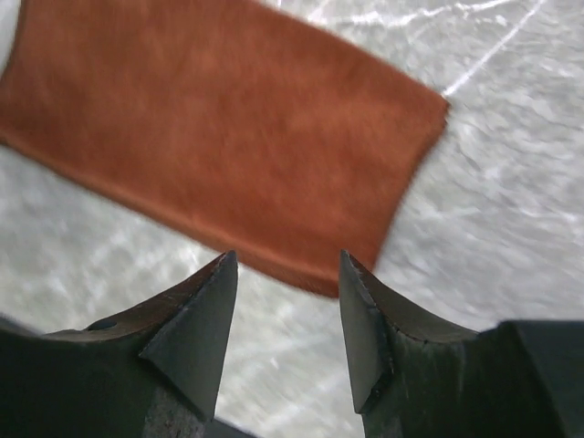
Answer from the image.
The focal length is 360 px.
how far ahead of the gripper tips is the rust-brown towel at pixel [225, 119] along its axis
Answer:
14.2cm.
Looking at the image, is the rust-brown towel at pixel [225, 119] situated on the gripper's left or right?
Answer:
Left.
